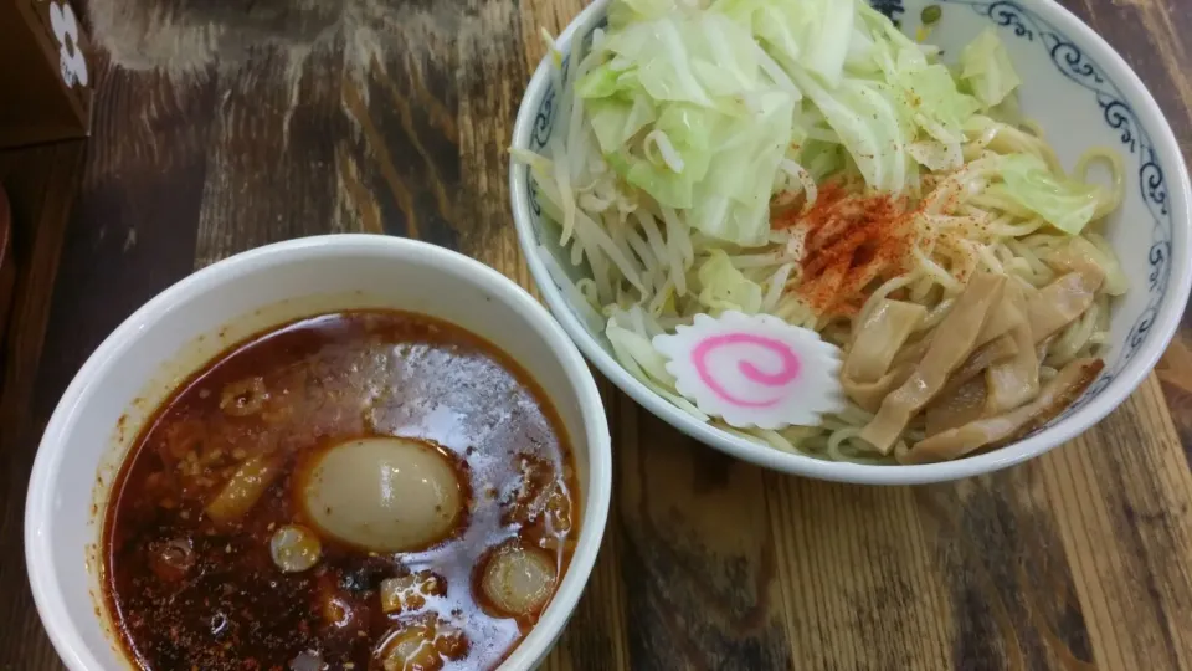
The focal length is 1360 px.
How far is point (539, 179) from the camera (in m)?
0.50
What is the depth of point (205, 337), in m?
0.41
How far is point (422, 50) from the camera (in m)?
0.60
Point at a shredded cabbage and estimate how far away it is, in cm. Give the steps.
Position in the image: (1048, 193)
Opposite edges: (1000, 167), (1092, 215)
Size in pixels = sqrt((1092 - 1000)^2 + (215 - 167)^2) = 104 px
Actual size: about 3.9 cm
Distance from the camera = focal length * actual size / size in pixels = 1360 * 3.9 / 104 = 51.0 cm
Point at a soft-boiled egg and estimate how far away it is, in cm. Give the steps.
Position in the image: (384, 493)
Opposite edges: (301, 488), (465, 498)
Size in pixels = sqrt((465 - 301)^2 + (498 - 488)^2) = 164 px
Actual size: about 4.8 cm
Distance from the camera = focal length * actual size / size in pixels = 1360 * 4.8 / 164 = 39.8 cm
